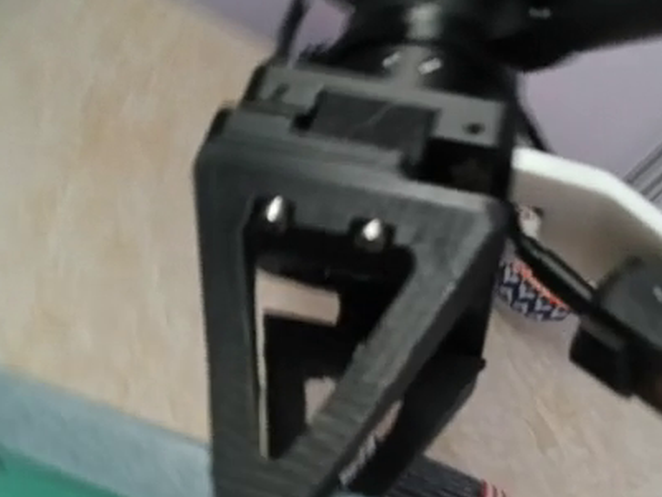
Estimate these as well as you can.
Which object, the spot at (10, 241) or the spot at (634, 492), has more distance to the camera? Return JSON.
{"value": "spot at (634, 492)"}
Estimate the distance that separates the spot at (174, 230) and the spot at (10, 241). Give it in metres. Return JSON.
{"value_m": 0.113}
For this photo, is the spot at (605, 10) or the spot at (134, 40) closer to the camera? Return JSON.
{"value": "spot at (605, 10)"}
